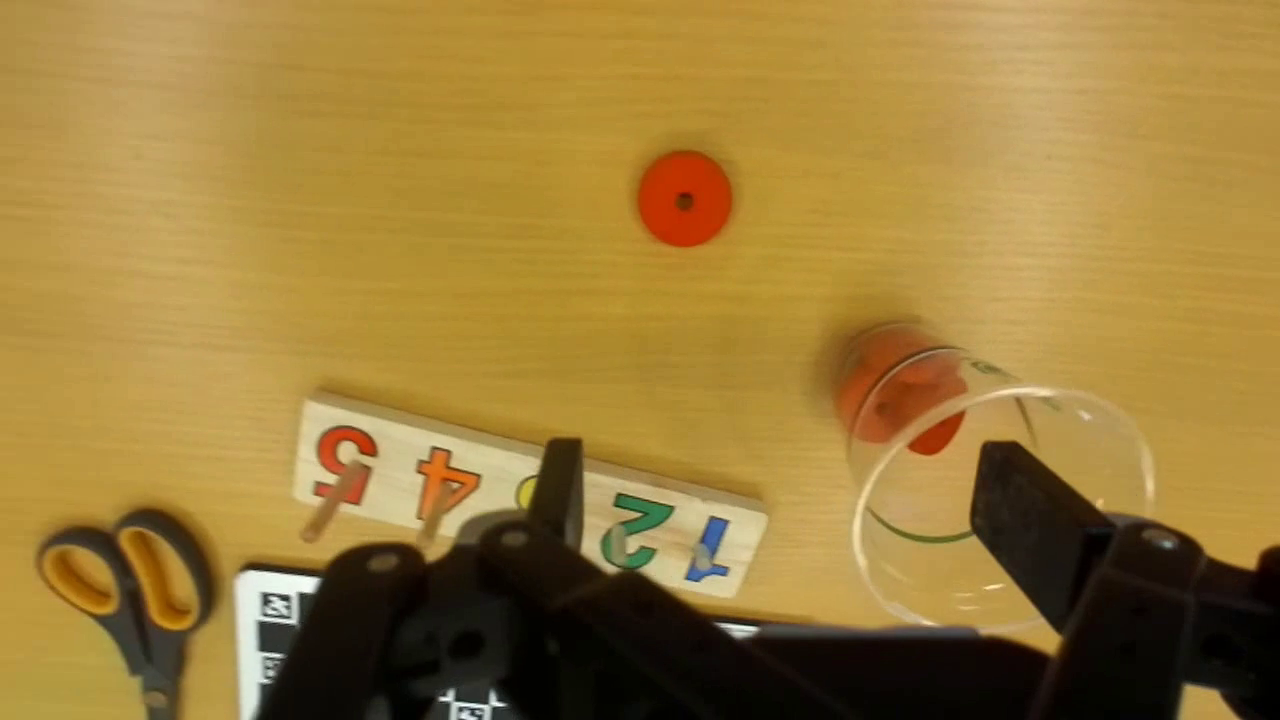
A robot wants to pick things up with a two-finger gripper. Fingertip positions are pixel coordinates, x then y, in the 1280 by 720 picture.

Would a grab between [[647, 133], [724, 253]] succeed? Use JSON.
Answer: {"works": true}

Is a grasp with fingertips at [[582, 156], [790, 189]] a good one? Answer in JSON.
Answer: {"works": true}

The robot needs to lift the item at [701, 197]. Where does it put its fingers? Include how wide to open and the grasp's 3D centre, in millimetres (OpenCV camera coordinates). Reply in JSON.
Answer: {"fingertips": [[613, 217], [755, 176]], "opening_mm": 58, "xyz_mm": [16, -66, 289]}

